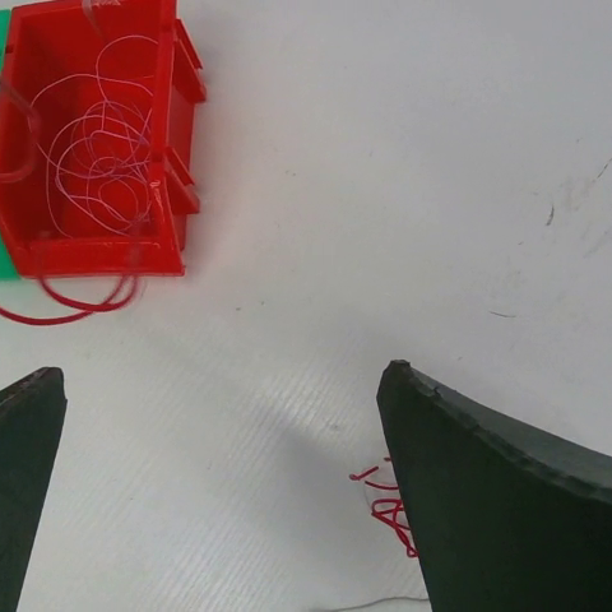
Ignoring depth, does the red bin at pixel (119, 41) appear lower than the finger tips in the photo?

no

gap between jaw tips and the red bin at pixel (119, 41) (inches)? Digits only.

12.5

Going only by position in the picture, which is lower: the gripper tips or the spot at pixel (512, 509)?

the spot at pixel (512, 509)

